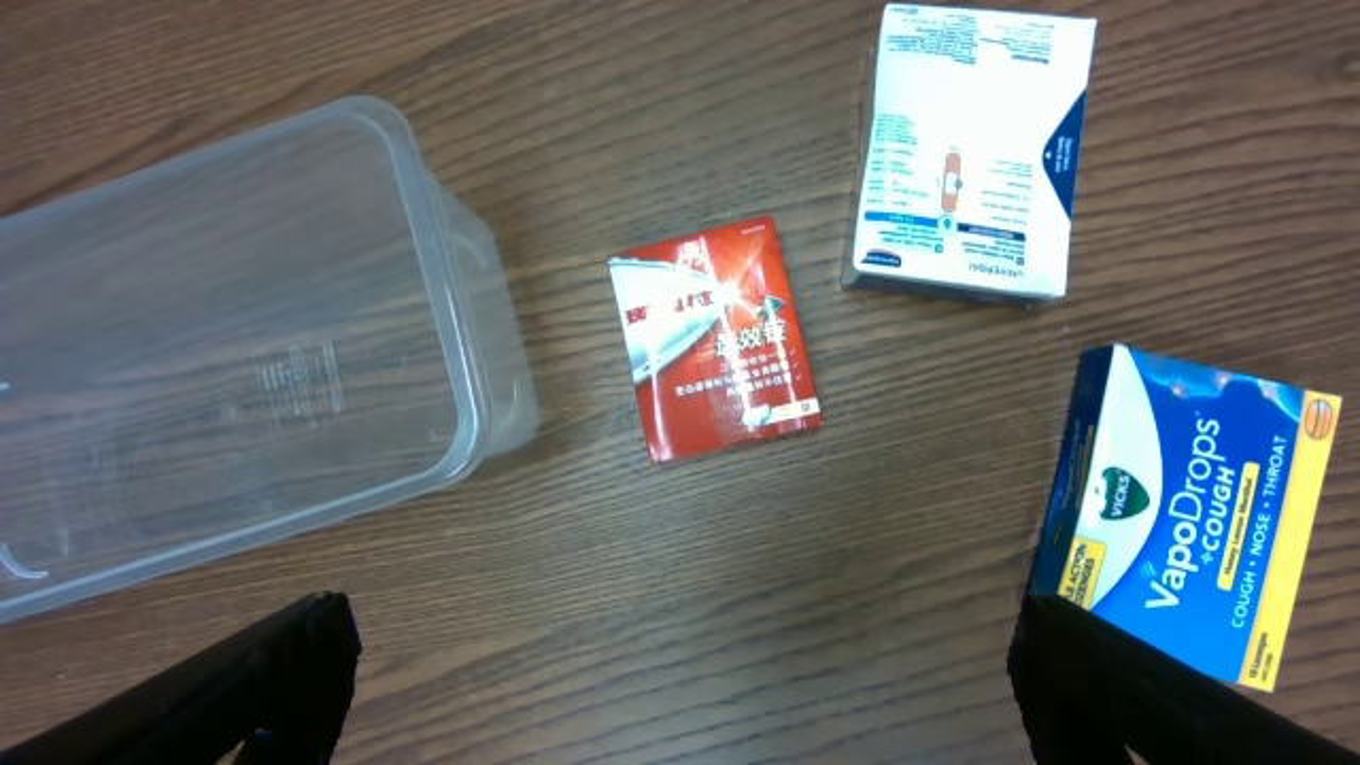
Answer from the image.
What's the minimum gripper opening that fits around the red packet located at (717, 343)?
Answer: 68 millimetres or so.
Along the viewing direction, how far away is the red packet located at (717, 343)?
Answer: Maybe 275 millimetres.
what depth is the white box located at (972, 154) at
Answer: 262 millimetres.
